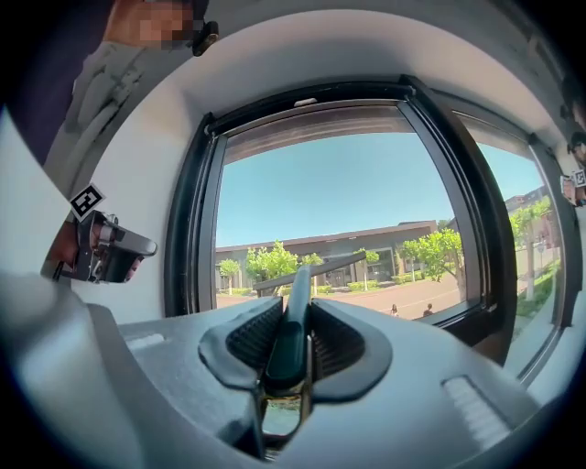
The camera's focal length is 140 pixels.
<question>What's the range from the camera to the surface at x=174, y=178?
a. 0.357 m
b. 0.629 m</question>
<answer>a</answer>
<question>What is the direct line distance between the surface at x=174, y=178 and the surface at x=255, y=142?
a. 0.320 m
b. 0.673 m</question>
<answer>a</answer>
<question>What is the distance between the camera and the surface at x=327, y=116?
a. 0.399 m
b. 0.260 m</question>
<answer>a</answer>
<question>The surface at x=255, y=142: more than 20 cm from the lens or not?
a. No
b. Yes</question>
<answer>b</answer>
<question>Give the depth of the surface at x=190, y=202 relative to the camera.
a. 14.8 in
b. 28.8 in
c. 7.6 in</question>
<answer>a</answer>
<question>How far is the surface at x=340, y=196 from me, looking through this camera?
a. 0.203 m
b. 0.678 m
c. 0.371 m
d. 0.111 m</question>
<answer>c</answer>
